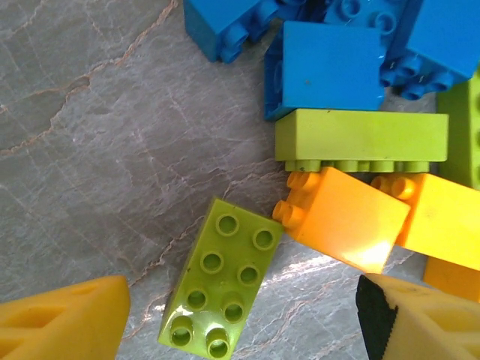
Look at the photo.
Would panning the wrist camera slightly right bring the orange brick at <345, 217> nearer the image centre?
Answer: yes
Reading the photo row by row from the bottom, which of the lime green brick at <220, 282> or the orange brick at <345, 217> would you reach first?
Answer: the lime green brick
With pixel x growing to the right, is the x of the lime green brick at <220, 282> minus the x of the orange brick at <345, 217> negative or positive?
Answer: negative
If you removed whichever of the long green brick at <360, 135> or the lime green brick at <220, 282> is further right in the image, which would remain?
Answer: the lime green brick
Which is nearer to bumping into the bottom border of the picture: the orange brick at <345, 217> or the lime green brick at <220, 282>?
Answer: the lime green brick
